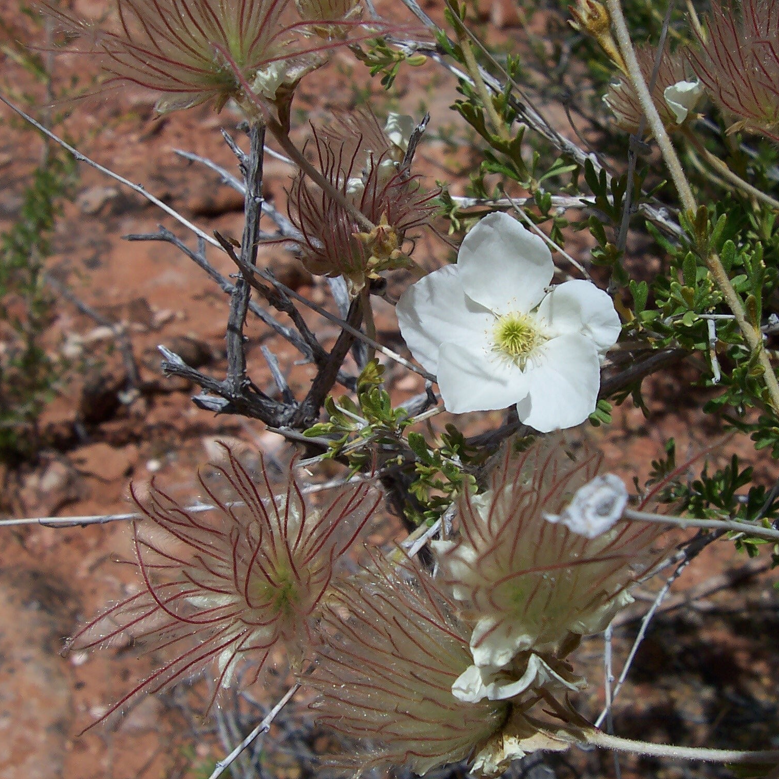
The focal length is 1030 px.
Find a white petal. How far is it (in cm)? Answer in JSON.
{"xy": [504, 685], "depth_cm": 13.0}
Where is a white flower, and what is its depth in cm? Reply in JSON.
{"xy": [509, 328], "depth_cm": 15.5}
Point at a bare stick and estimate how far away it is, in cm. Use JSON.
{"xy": [247, 257], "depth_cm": 15.1}
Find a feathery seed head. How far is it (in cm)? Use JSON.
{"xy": [230, 575], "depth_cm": 14.7}
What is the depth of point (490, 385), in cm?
14.9
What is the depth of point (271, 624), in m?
0.144
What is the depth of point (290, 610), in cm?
14.5
